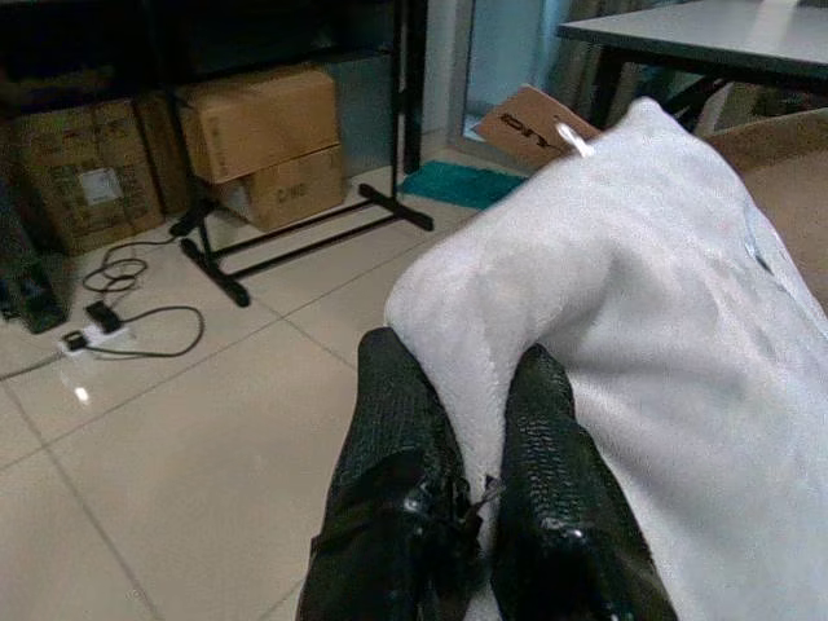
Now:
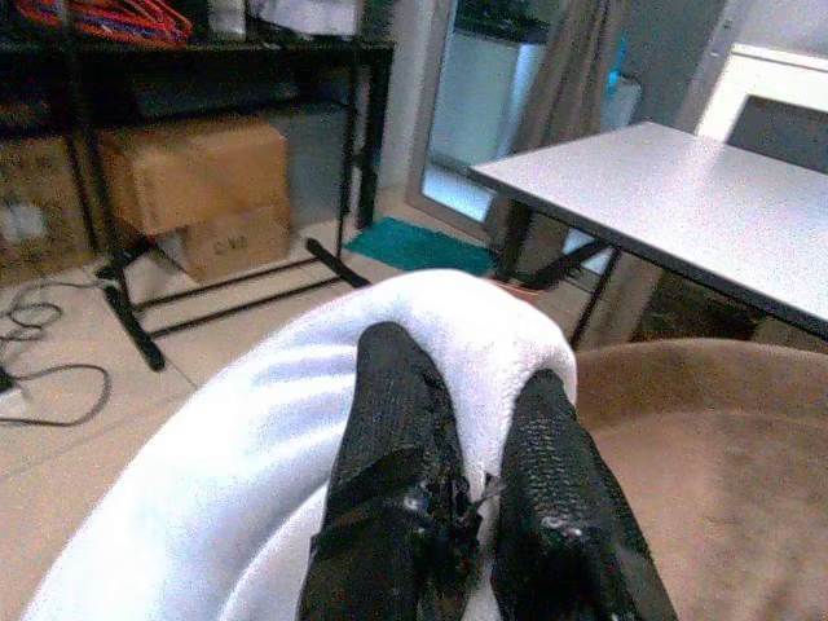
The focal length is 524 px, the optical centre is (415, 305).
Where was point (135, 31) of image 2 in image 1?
out of view
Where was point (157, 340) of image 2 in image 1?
[238, 280]
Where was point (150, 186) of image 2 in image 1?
[218, 134]
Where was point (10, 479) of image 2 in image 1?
[136, 400]
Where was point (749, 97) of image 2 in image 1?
out of view
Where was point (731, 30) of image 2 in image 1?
out of view
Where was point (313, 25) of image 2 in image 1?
out of view
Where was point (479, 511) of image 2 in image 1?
on the gripper
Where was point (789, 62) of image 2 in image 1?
out of view
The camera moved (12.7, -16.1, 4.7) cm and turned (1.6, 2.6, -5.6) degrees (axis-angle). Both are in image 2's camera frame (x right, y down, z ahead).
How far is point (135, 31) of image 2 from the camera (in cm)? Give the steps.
Same point in image 1: out of view, so can't triangulate
Estimated depth ≈ 98.8 cm
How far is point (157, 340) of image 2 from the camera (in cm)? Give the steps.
Same point in image 1: (238, 280)
Lens distortion: small
Corrected for the turn = (238, 280) rotated by (-1.6, -2.6, 5.6) degrees = (214, 276)
Disparity in y = 276 - 340 = -64 px
Pixels from centre = 276 - 305 = -29 px
Depth = (focal length × move down - pixels from centre × move ahead) / disparity = (524 × (-16.1) - (-29) × 4.7) / (-64) = (-8436.4 - (-136.3)) / (-64) = -8300.1 / (-64) = 129.7 cm
